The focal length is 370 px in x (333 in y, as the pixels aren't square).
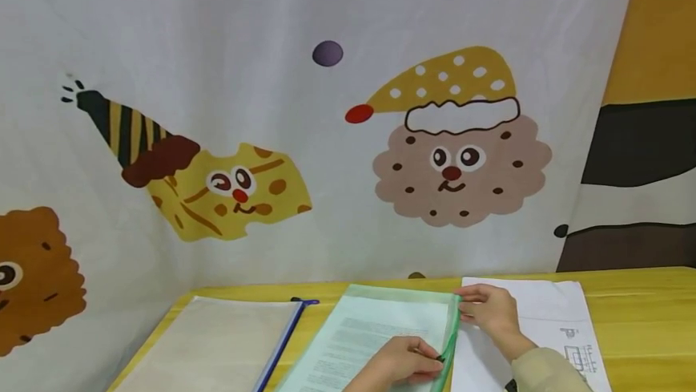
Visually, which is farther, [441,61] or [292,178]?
[292,178]

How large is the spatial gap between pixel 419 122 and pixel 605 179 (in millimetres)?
318

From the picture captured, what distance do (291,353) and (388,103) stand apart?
1.475 ft

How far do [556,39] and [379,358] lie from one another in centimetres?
48.4

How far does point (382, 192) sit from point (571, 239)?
0.358 metres

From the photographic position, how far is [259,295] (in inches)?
30.89

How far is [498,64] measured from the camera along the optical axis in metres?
0.471

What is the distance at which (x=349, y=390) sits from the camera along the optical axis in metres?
0.408

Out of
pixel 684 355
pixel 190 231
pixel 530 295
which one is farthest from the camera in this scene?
pixel 190 231

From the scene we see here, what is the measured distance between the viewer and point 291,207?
0.646 metres

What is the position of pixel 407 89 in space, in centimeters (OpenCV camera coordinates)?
(7.9, -15.4, 50.2)

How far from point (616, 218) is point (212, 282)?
30.61 inches

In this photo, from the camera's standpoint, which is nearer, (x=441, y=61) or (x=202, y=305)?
(x=441, y=61)

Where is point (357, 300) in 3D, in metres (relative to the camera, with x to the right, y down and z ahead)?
(0.018, 0.208, 0.668)

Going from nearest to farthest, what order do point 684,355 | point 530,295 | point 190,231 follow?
point 684,355, point 530,295, point 190,231

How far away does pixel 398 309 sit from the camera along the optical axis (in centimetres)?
62.3

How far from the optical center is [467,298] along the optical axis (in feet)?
1.869

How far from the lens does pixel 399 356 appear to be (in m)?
0.456

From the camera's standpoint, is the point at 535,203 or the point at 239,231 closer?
the point at 535,203

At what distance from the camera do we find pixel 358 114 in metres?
0.534

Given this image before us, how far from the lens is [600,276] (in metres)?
0.632

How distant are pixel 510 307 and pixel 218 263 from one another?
539mm

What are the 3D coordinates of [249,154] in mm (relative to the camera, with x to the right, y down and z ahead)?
(-145, -67, 594)
